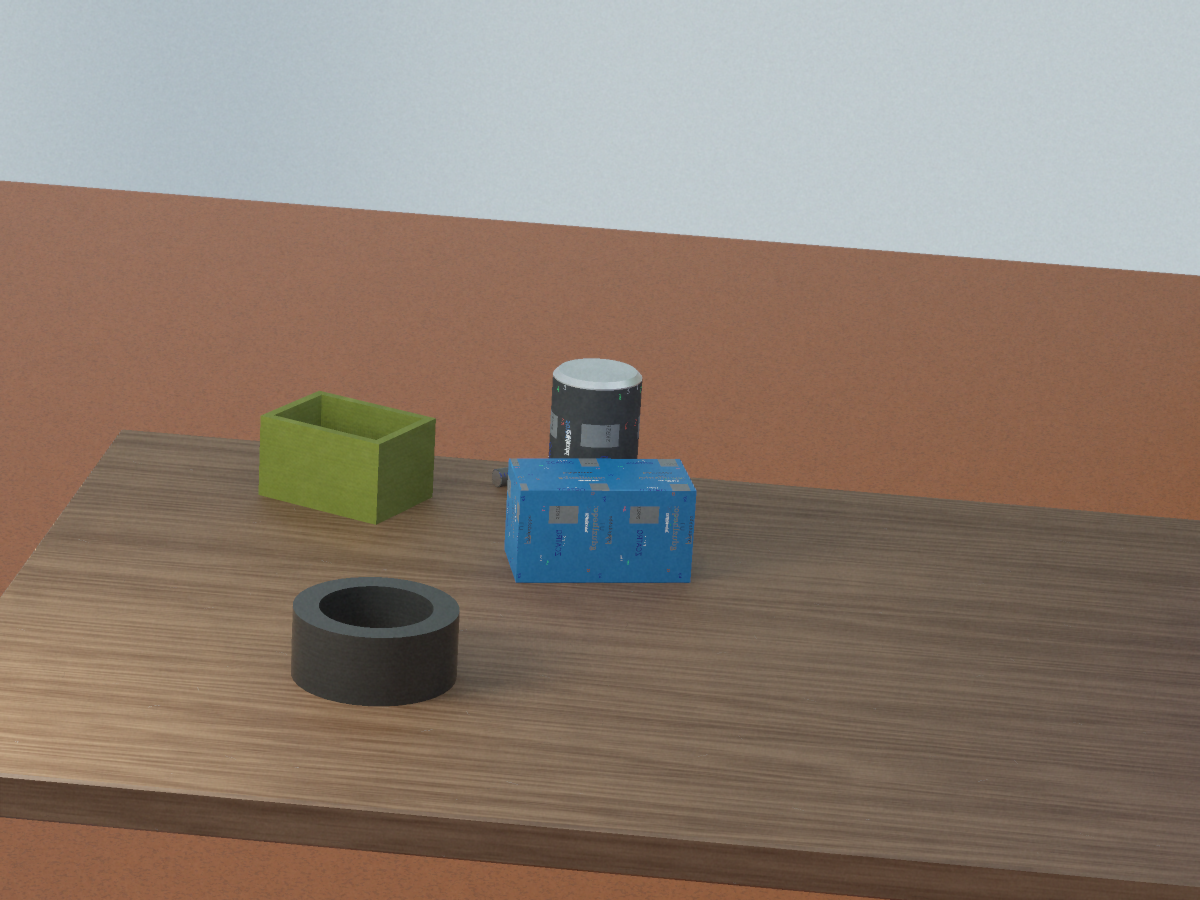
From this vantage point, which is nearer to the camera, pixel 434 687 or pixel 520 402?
pixel 434 687

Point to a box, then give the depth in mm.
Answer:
(599, 520), 2538 mm

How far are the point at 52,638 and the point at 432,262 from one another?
4422 millimetres

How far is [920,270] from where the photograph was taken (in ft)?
22.74

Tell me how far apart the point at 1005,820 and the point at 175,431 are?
369.0 centimetres

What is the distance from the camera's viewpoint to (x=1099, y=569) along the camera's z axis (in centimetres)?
263.9

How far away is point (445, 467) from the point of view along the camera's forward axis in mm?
2775

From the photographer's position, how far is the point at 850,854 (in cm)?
214.8

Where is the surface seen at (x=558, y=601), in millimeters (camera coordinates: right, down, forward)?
(-29, 107, 2516)

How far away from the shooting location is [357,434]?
2.72 meters

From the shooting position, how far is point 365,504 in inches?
104.07

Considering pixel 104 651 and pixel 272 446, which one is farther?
pixel 272 446

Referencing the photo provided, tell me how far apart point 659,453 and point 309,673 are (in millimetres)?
3478

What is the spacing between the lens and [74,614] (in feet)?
8.01

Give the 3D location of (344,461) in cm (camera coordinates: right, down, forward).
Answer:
(-19.0, 0.9, 264.3)

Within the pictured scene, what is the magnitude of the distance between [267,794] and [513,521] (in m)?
0.43

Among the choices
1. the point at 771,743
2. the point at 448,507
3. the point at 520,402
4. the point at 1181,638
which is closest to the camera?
the point at 771,743

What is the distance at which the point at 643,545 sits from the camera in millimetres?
2549
